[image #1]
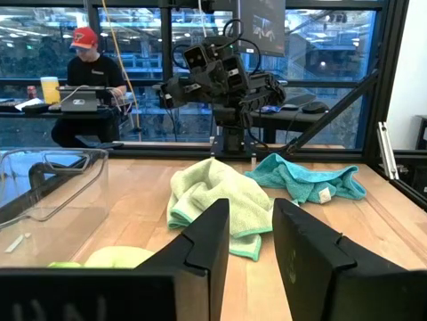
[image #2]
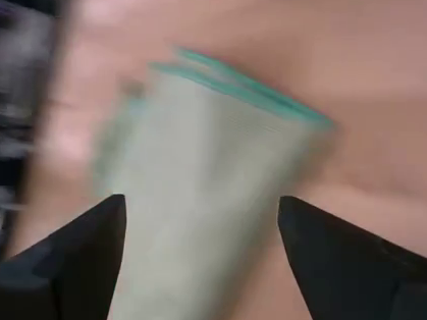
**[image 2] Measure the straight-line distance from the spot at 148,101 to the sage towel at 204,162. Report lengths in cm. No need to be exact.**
10 centimetres

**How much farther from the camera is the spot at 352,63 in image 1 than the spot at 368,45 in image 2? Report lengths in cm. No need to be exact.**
295 centimetres

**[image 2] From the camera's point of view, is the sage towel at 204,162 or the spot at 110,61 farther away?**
the spot at 110,61

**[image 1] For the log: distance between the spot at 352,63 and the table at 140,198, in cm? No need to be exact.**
327 centimetres

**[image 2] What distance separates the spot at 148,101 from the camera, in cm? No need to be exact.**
30 centimetres

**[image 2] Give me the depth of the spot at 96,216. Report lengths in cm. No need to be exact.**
8 centimetres

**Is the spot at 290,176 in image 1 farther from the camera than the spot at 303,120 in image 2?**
yes

